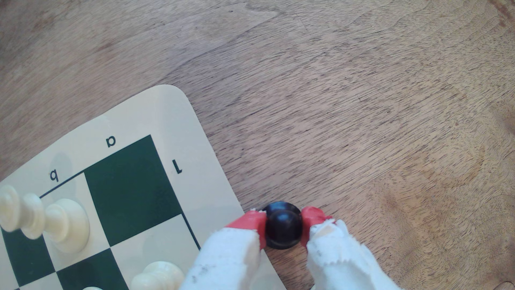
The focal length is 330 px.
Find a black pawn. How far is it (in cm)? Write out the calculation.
Location: (283, 231)
Endpoints: (265, 226), (301, 223)
Span in the image = √((301 - 265)² + (226 - 223)²) = 36 px
Physical span ≈ 1.3 cm
Distance from the camera = focal length × physical span / span in the image = 330 × 1.3 / 36 = 11.9 cm
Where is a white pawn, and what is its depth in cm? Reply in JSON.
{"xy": [61, 220], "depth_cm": 10.5}
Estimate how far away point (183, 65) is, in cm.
15.0
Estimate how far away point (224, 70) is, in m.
0.15
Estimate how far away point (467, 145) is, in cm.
14.8
